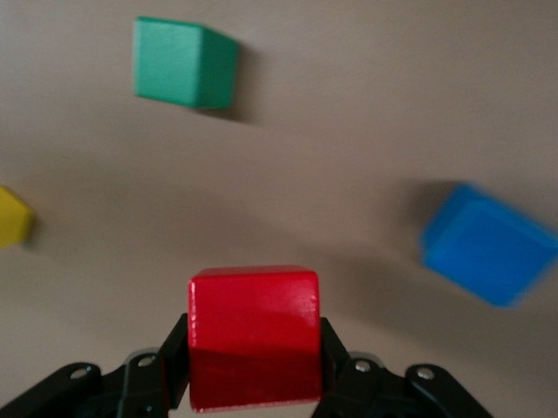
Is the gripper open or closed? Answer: Closed around an object
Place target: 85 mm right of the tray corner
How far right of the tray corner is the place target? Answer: 85 mm
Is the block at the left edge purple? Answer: No, the block at the left edge is yellow.
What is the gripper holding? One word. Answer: Block
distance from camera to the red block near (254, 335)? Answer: By my estimate, the red block near (254, 335) is 130 mm from the camera.
